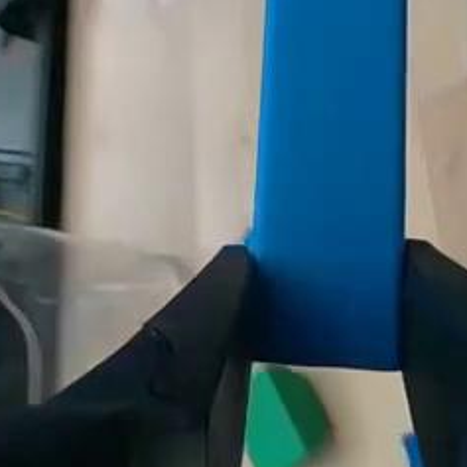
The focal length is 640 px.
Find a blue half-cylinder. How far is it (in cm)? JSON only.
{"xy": [328, 221], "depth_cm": 10.0}
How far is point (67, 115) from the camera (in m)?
0.49
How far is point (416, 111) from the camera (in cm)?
24.3
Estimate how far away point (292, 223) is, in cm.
10.0
